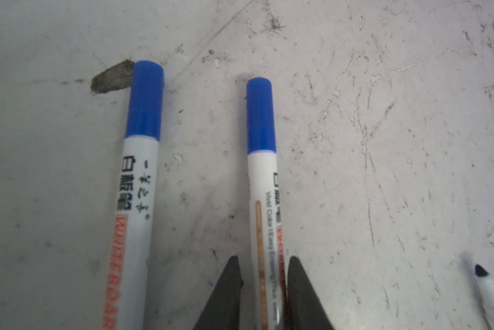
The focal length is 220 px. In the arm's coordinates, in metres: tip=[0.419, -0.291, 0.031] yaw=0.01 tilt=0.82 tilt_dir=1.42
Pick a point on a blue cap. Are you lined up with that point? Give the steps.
Blue cap: at (144, 106)
Going straight down, the gripper lands at: (267, 269)
Error right in the picture: about -0.057 m
Error up in the picture: about 0.064 m
Picture right, in the arm's axes = (cos(yaw), sin(yaw)) = (cos(0.01), sin(0.01)) = (1.000, 0.010)
Picture up, in the arm's axes = (-sin(yaw), cos(yaw)) = (-0.010, 1.000)
Move = error right * picture right + error up * picture up = -0.057 * (1.000, 0.010) + 0.064 * (-0.010, 1.000) = (-0.058, 0.063) m
Target = tip + move = (0.419, -0.291) + (-0.058, 0.063) = (0.361, -0.228) m
Length of the move = sqrt((-0.058)^2 + 0.063^2) = 0.086 m
Lined up (within 0.02 m)? 0.086 >= 0.02, so no
